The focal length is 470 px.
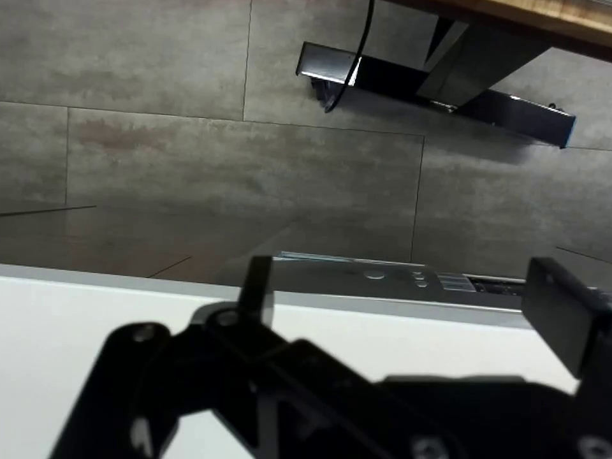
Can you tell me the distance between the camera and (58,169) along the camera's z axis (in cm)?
120.3

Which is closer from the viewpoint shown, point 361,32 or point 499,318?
point 499,318

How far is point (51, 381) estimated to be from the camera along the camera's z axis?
1.194 ft

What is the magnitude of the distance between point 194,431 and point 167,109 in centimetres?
96.1

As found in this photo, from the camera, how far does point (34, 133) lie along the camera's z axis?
1199 millimetres

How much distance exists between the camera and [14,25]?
1.17 m

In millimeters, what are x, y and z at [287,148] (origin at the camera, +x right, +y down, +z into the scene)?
(-45, -199, 1155)

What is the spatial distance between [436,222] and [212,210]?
56.0 centimetres

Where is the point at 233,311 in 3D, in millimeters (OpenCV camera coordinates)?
(-18, 21, 118)

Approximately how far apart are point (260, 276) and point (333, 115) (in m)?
1.05

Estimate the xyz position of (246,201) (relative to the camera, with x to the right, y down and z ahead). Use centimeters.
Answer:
(-14.9, -7.1, 117.5)

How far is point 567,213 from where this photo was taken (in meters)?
1.14

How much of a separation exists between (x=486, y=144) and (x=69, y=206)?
3.279ft

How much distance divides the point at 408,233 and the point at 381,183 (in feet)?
0.46

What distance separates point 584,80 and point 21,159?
141.4cm

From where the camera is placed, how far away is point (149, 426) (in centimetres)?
8.5

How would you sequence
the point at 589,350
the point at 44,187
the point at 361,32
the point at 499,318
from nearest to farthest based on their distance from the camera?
1. the point at 589,350
2. the point at 499,318
3. the point at 361,32
4. the point at 44,187

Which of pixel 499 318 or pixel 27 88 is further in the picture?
pixel 27 88

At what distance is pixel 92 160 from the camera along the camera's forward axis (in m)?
1.19

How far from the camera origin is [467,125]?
1.13 meters

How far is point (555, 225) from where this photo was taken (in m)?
1.15

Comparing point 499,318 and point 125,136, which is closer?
point 499,318

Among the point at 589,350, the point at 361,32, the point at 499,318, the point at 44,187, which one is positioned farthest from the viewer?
the point at 44,187
